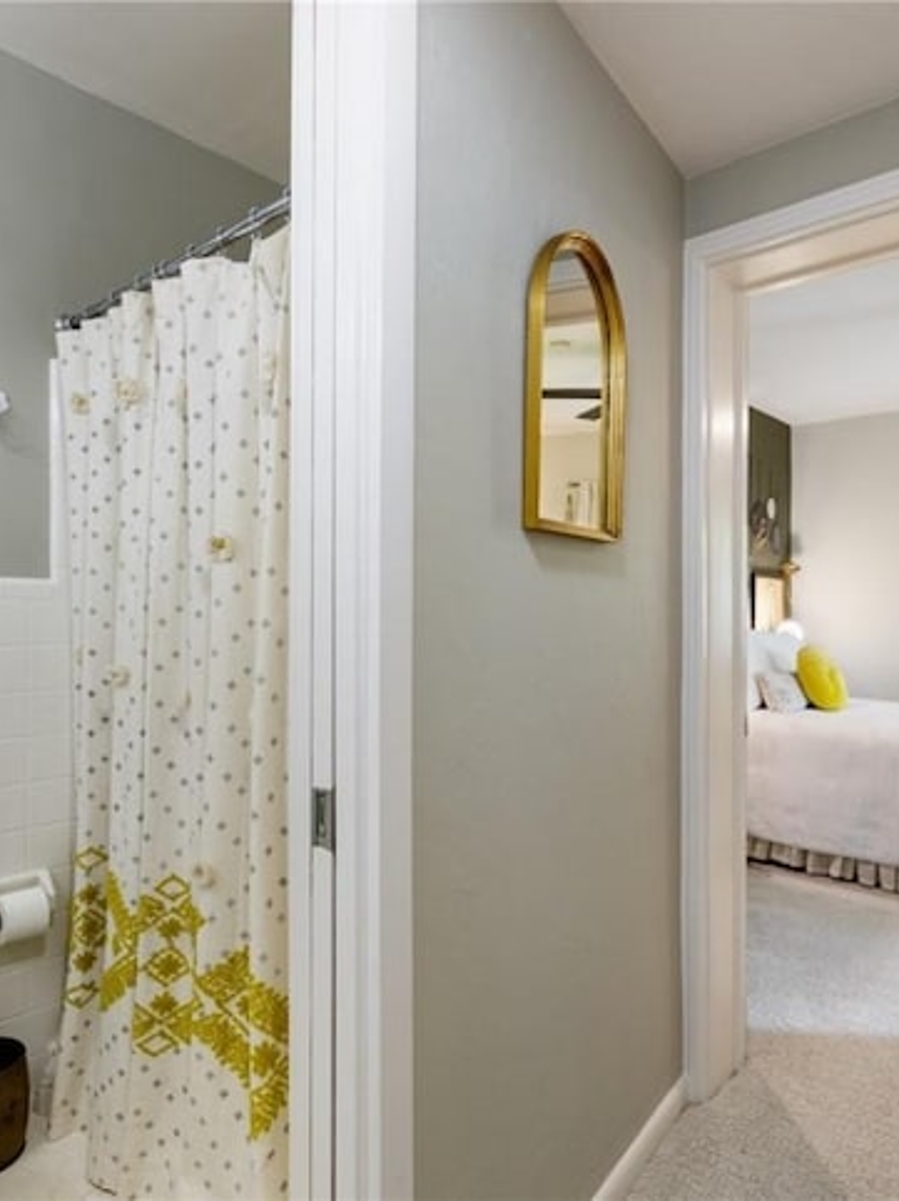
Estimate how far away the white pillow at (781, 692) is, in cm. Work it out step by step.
Edges: (759, 697), (804, 697)
Actual span ~ 23.9 cm
Span in pixels = 804 - 759 = 45 px
Focal length ~ 800 px
Distance from the camera = focal length * actual span / span in pixels = 800 * 23.9 / 45 = 424.9 cm
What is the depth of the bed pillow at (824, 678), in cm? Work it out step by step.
Edges: (804, 645), (836, 711)
Actual span ~ 39.0 cm
Span in pixels = sqrt((836 - 804)**2 + (711 - 645)**2) = 73 px
Distance from the camera = focal length * actual span / span in pixels = 800 * 39.0 / 73 = 427.4 cm
